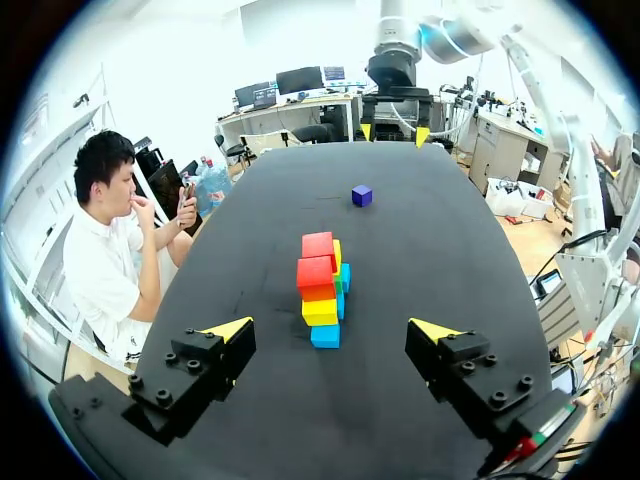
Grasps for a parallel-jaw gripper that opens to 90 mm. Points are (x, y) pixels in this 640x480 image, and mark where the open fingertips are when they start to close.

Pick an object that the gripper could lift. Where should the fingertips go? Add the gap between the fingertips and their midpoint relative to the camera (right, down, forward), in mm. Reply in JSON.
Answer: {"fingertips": [[295, 275], [348, 272]], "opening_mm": 55, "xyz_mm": [-9, 30, 216]}

